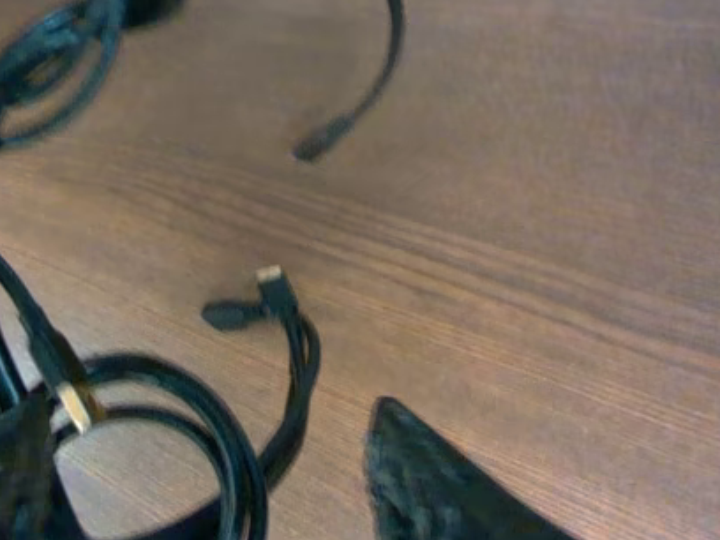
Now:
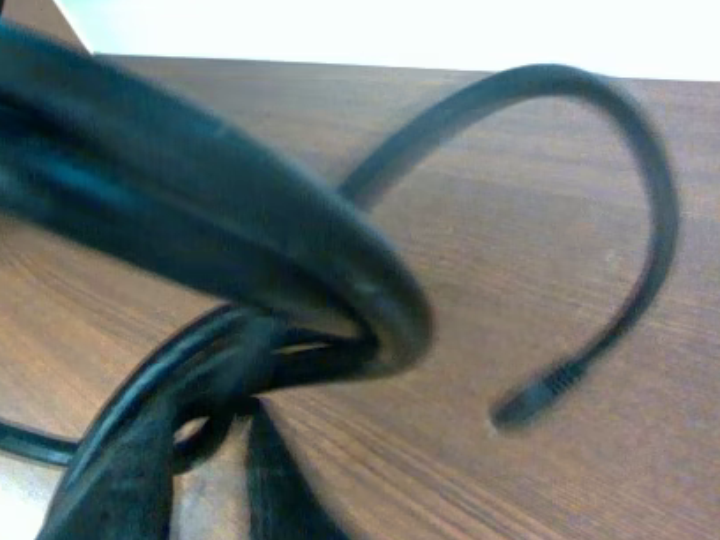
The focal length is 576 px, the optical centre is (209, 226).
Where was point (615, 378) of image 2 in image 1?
[480, 75]
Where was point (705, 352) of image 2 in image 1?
[562, 29]
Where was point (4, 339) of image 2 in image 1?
out of view
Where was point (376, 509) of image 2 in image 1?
[264, 252]
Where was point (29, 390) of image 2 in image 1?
out of view
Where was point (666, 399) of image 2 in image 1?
[527, 83]
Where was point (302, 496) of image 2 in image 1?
on the gripper
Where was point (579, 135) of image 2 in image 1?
out of view
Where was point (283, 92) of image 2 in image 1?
out of view
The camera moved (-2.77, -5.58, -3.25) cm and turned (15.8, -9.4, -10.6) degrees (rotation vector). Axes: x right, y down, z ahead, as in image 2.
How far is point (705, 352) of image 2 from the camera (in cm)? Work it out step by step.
In image 1: (562, 29)
Lens distortion: small
With the camera's turn undone = (562, 29) rotated by (-15.8, 9.4, 10.6) degrees = (708, 262)
Shift in y = 262 - 352 = -90 px
Pixels from centre = 262 - 226 = 36 px
Depth = (focal length × move down - pixels from centre × move ahead) / shift = (576 × (-5.58) - 36 × (-3.25)) / (-90) = (-3214.08 - (-117)) / (-90) = -3097.08 / (-90) = 34.4 cm
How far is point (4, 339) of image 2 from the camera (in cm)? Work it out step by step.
In image 1: out of view, so can't triangulate
Depth by eye ≈ 62.9 cm
